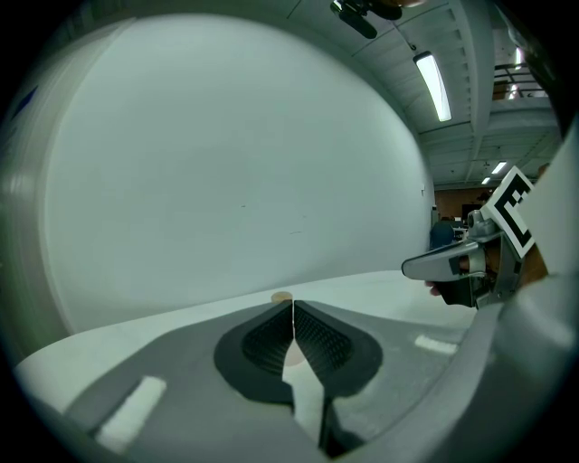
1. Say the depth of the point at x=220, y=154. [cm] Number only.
29.8
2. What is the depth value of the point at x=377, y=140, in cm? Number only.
69.4
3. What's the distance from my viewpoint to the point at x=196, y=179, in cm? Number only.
27.7
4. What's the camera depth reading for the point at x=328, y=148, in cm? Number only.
47.9
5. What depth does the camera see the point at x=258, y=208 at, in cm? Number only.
36.0
